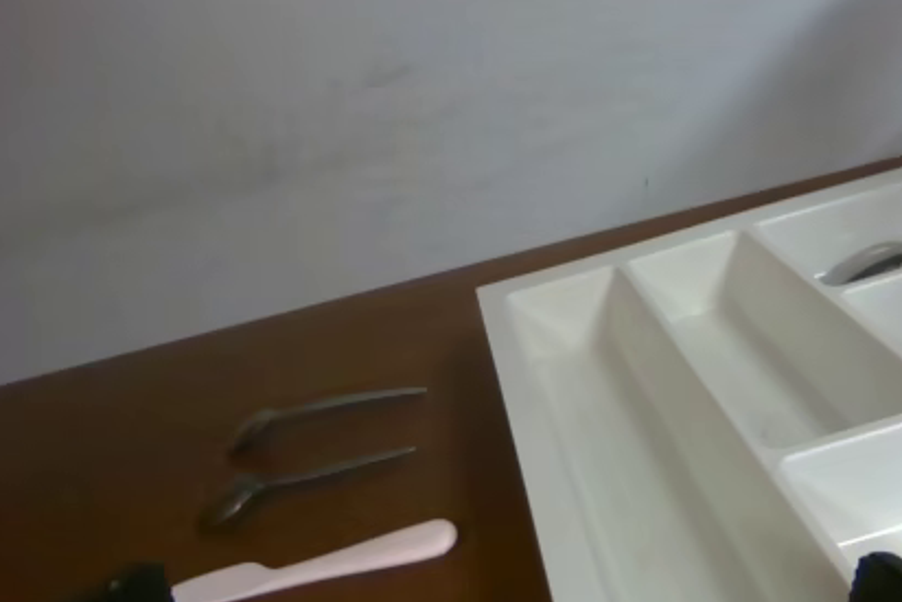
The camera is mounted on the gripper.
Q: Suppose the image were accidentally flipped left-to-right. On which side of centre would the tray seen at x=756, y=443 then be, right or left?
A: Left.
Q: If the tray seen at x=756, y=443 swapped spots with whatever lies at the centre of the frame, would the tray seen at x=756, y=443 head left or right?
A: Left.
